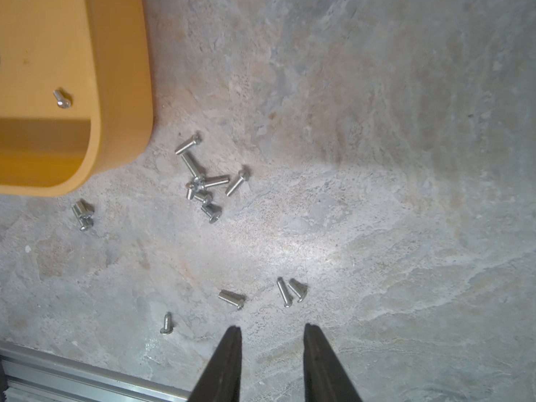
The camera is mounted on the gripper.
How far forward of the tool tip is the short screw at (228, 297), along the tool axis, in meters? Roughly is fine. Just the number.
0.09
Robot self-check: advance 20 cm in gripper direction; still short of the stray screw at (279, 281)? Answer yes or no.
no
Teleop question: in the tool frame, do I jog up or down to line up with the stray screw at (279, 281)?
down
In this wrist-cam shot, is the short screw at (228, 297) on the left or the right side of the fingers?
left
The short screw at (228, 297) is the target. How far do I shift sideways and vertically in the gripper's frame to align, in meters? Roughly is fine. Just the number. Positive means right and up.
[-0.04, -0.08]
